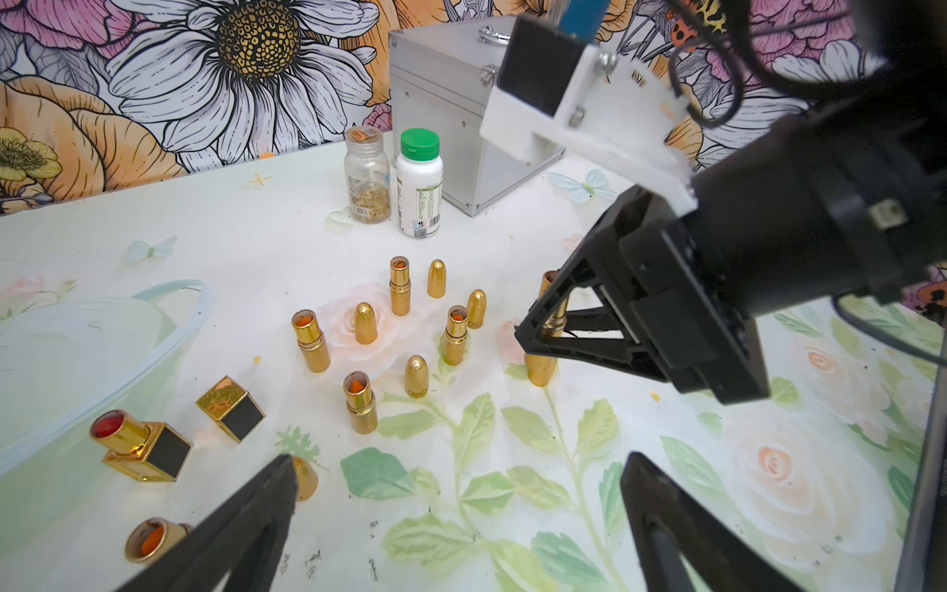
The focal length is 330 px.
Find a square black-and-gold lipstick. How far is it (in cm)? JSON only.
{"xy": [143, 452], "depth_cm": 19.7}
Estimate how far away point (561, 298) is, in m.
0.159
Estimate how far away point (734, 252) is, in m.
0.111
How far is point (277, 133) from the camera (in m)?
0.517
